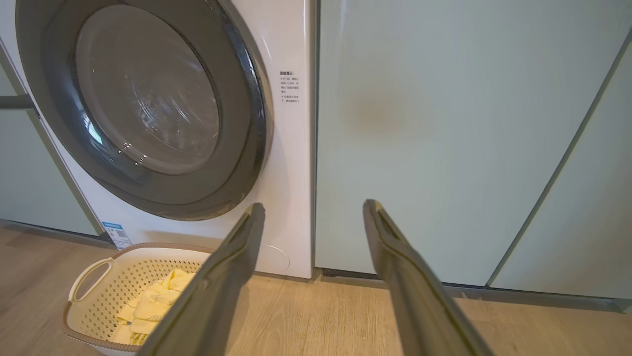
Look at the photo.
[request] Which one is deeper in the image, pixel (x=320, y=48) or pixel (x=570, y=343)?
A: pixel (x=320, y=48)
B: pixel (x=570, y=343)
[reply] B: pixel (x=570, y=343)
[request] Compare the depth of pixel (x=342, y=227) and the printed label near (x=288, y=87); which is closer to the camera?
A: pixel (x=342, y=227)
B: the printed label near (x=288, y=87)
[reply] B: the printed label near (x=288, y=87)
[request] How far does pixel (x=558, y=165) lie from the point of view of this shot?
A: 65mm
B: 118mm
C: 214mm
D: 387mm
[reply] D: 387mm
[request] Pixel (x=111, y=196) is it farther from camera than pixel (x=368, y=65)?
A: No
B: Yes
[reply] B: Yes
